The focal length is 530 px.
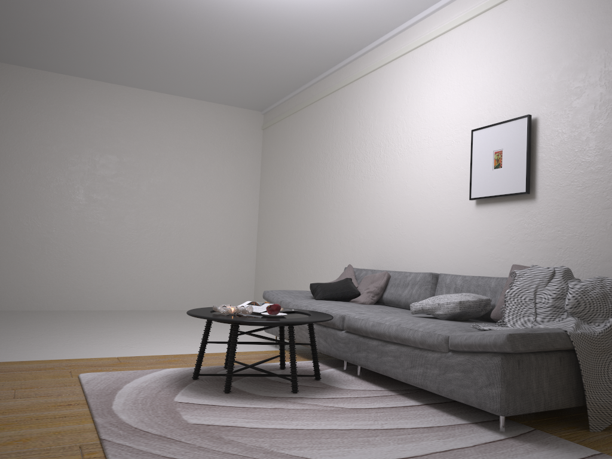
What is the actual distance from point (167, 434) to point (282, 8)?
4.11 metres

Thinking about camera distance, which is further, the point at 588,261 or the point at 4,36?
the point at 4,36

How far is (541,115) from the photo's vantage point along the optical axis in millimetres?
3791

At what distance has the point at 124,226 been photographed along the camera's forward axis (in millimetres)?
7567

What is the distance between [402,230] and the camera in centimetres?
514

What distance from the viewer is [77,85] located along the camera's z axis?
733 cm

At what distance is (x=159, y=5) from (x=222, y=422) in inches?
166

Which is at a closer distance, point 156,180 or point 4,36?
point 4,36

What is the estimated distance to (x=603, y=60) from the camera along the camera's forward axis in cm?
340

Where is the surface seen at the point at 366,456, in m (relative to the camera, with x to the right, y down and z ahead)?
(0.16, 0.92, 2.14)

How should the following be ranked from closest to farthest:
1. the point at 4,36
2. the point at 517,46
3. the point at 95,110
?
the point at 517,46, the point at 4,36, the point at 95,110

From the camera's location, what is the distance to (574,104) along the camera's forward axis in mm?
3561

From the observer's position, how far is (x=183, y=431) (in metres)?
2.34

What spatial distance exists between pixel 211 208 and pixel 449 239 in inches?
182

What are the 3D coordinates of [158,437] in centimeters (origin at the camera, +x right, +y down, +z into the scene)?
(-72, 88, 225)

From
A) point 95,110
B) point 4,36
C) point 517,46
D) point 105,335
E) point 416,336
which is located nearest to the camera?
point 416,336

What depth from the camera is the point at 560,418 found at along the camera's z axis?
2.87 meters

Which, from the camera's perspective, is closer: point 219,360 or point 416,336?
point 416,336

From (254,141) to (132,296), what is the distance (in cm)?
303

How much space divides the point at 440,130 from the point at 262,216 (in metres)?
4.24

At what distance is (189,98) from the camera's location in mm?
8077

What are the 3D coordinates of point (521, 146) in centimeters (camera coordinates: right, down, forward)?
(141, -61, 385)

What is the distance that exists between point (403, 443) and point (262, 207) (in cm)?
641
